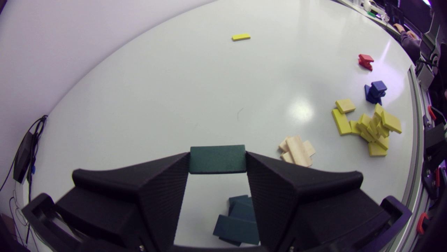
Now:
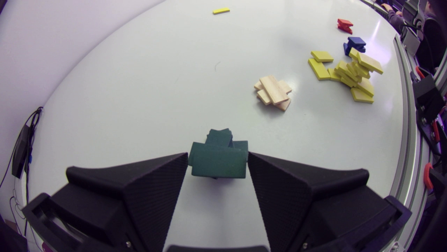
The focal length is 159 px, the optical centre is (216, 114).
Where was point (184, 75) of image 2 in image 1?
[203, 120]
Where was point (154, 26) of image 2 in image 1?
[167, 46]
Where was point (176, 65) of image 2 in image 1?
[194, 105]
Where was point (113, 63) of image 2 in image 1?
[122, 86]
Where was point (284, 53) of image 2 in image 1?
[309, 101]
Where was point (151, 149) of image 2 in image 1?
hidden
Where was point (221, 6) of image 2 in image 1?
[240, 30]
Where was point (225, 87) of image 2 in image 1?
[247, 141]
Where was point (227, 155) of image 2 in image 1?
[251, 226]
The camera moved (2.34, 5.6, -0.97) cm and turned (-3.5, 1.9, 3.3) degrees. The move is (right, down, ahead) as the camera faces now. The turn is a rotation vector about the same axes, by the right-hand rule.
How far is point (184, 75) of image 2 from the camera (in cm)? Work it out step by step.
Match in image 1: (203, 120)
Lens distortion: small
With the camera's turn undone = (203, 120) rotated by (3.5, -1.9, -3.3) degrees = (198, 111)
Disparity in y = 111 - 75 = 36 px
Pixels from centre = 111 - 114 = -3 px
Depth = (focal length * move down - pixels from centre * move ahead) / disparity = (159 * 5.6 - (-3) * (-0.97)) / 36 = (890.4 - 2.91) / 36 = 887.49 / 36 = 24.7 cm
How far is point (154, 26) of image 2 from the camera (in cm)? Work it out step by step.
Match in image 1: (167, 46)
Lens distortion: too large to triangulate
Estimated depth ~ 38.6 cm
